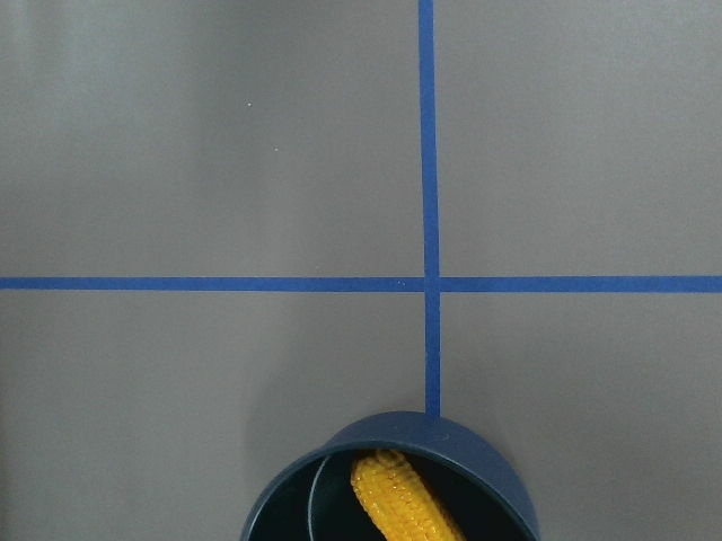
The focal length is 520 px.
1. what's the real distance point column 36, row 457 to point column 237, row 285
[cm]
That's roughly 23.8cm.
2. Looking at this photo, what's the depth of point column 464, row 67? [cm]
That's 34.3cm.
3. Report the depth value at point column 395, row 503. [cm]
The camera is 32.4cm from point column 395, row 503.
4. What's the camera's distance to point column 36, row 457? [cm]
Close to 43.5cm.
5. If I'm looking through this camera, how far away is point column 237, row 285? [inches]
Somewhere near 15.2in.
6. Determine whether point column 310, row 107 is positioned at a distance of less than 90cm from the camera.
yes
